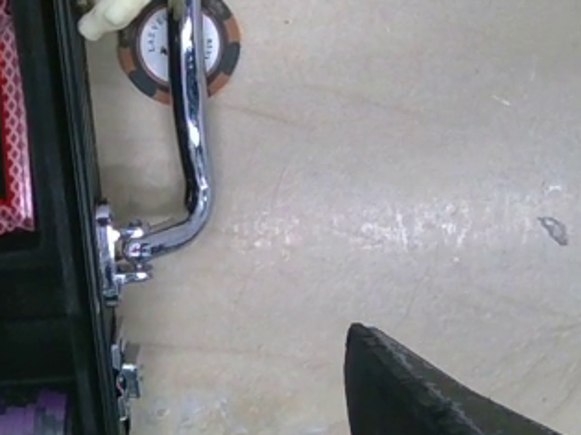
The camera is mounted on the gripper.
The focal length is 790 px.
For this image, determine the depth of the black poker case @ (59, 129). I'd say 0.223 metres.
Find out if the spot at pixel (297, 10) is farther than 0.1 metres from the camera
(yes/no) Yes
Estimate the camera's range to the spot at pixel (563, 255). I'd say 0.304 metres.
